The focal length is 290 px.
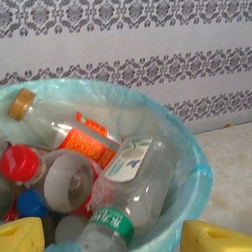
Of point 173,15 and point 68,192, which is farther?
point 173,15

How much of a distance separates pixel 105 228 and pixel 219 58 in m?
0.595

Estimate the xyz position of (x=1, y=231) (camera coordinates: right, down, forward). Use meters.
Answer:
(-0.035, 0.030, 0.078)

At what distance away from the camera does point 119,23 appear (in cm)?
54.4

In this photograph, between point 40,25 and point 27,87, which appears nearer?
point 27,87

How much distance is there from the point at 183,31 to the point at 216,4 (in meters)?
0.089

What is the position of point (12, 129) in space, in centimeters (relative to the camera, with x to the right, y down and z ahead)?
(-14.9, 0.4, 36.6)

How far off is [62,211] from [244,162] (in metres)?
0.577

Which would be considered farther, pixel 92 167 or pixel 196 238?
pixel 92 167

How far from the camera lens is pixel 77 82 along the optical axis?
15.07 inches

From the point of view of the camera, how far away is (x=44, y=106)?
0.381m

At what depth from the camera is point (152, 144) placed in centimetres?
31.3

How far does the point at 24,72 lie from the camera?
51.7 centimetres

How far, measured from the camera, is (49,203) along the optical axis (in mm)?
294

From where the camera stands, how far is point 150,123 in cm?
35.6

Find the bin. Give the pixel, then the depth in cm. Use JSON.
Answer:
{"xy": [195, 170], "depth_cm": 26.8}

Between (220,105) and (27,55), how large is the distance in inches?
21.46

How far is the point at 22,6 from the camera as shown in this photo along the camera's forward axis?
45.3cm
